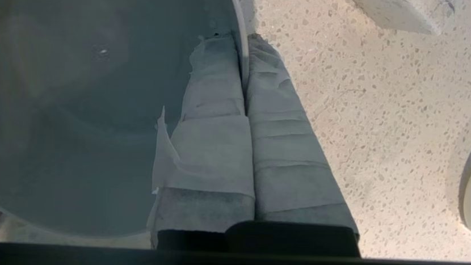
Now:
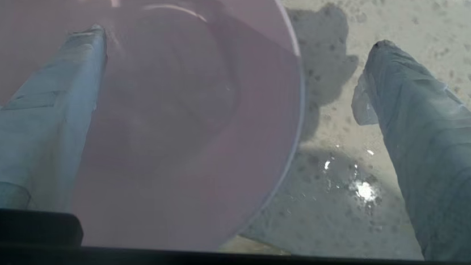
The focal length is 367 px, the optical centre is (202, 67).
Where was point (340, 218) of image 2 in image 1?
out of view
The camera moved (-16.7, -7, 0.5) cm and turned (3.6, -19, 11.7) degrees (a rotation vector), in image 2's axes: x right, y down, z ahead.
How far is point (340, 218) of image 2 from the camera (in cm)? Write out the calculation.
In image 1: out of view, so can't triangulate
Depth by eye ≈ 17.3 cm
